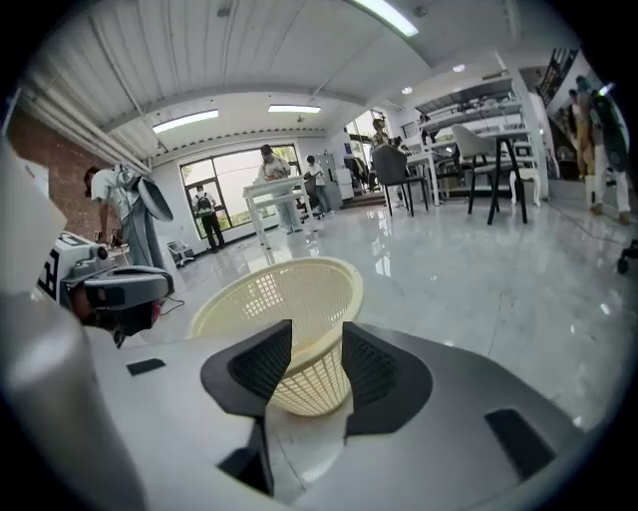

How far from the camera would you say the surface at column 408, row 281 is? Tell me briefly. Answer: 54cm.
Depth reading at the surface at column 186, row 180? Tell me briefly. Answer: It's about 311cm away.
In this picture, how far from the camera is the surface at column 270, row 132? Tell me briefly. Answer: It's about 366cm away.
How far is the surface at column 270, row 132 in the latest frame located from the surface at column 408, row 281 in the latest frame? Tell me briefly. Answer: approx 507cm
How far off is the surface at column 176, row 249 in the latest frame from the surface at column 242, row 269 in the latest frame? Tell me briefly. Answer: Close to 276cm.
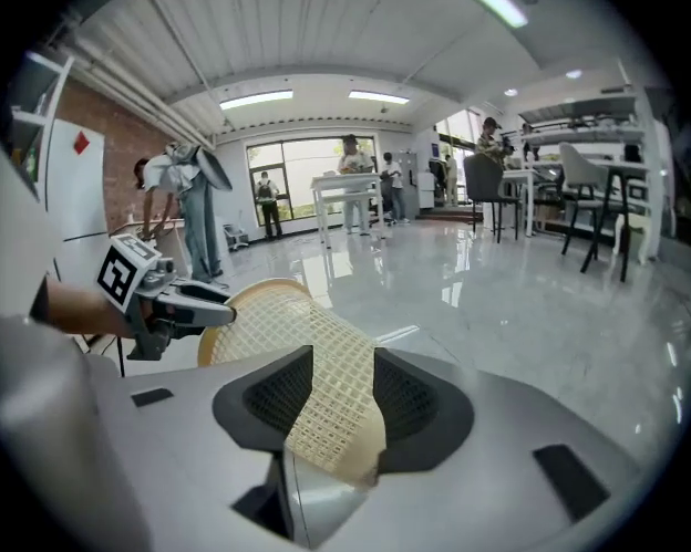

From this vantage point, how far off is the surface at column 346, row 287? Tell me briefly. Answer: Close to 86cm.
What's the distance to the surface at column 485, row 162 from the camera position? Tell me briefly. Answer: The camera is 99cm from the surface at column 485, row 162.
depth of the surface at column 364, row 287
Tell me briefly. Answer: I'd estimate 83cm.
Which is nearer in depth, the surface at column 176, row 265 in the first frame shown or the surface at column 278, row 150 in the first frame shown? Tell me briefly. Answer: That would be the surface at column 176, row 265 in the first frame shown.
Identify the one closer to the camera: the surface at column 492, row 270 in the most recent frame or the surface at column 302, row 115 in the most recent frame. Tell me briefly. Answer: I'd say the surface at column 492, row 270 in the most recent frame.
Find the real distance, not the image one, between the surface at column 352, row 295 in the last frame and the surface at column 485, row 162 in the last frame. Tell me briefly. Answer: About 157cm.
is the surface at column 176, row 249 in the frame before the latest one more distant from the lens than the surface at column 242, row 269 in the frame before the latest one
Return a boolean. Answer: True
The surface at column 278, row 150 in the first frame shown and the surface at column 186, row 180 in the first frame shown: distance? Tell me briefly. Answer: Straight line: 287cm.
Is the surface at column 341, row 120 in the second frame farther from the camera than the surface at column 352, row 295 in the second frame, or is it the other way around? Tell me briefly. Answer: The surface at column 341, row 120 in the second frame.
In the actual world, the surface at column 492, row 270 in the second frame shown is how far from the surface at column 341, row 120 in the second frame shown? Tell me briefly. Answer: Somewhere around 480cm.
